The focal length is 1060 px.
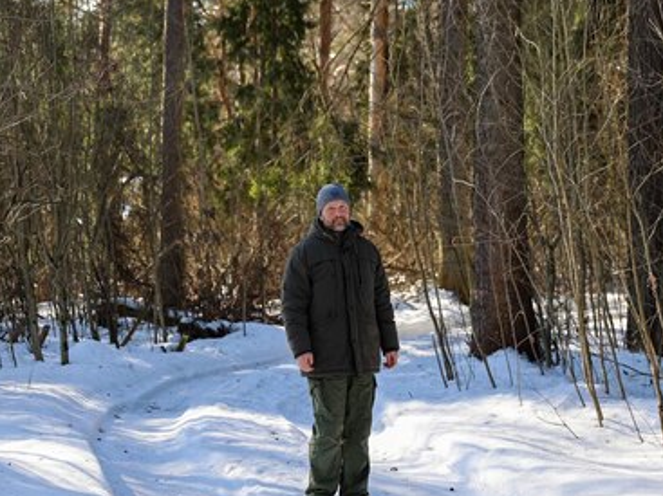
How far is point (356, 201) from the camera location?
2201 centimetres

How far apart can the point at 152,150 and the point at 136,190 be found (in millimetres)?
745

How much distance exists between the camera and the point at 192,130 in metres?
25.0

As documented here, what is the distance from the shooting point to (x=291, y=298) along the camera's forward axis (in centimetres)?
636

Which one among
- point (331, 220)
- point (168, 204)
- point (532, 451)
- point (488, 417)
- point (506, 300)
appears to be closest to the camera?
point (331, 220)

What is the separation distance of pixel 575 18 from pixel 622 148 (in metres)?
2.12

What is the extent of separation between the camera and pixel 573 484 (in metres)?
6.69

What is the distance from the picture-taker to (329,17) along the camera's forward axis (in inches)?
1106

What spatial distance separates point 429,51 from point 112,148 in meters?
6.39

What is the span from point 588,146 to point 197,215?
1146cm

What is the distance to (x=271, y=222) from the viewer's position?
18341 millimetres

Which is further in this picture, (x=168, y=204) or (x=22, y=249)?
(x=168, y=204)

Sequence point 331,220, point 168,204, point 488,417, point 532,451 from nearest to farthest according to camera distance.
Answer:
1. point 331,220
2. point 532,451
3. point 488,417
4. point 168,204

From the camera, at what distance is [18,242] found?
44.3 feet

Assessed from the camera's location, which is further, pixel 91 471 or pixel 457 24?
pixel 457 24

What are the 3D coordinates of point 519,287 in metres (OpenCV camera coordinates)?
(2.10, 0.44, 12.03)

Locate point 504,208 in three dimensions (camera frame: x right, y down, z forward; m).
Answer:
(1.87, -0.43, 11.54)

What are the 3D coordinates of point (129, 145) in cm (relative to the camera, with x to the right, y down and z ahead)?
(-305, -155, 1578)

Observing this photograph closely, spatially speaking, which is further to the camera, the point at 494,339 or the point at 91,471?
the point at 494,339

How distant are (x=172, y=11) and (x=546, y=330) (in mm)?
9799

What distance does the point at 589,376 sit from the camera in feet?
27.9

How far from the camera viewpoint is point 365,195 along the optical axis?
2299 centimetres

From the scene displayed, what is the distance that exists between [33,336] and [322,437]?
800 cm
